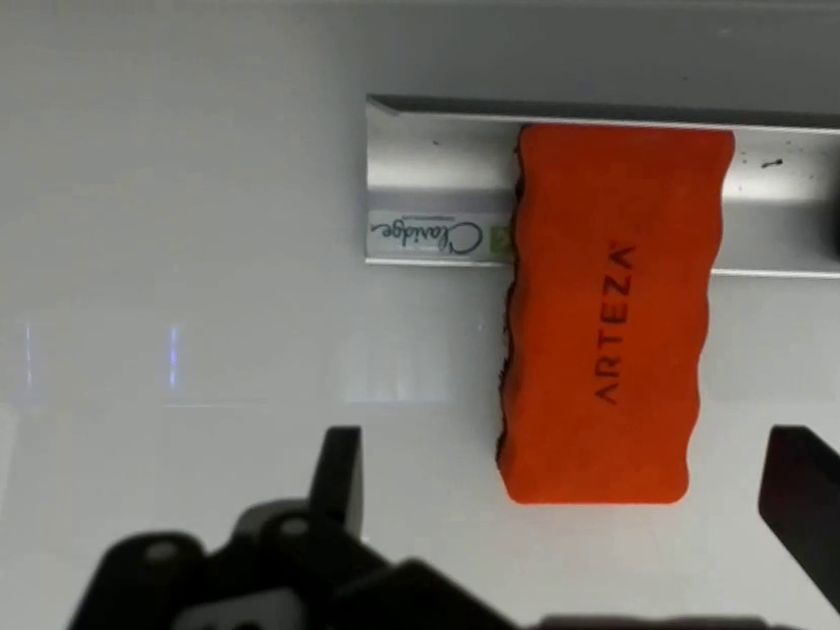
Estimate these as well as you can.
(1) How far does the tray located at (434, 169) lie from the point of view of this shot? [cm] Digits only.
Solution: 23.6
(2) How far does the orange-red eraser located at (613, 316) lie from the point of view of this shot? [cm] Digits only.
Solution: 20.5
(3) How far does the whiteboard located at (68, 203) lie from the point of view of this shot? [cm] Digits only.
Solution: 25.6
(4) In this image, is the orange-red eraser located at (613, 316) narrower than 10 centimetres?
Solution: Yep.
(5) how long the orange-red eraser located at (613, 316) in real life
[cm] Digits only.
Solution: 10.6
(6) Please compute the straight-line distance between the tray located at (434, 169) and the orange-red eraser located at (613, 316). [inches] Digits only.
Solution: 3.0
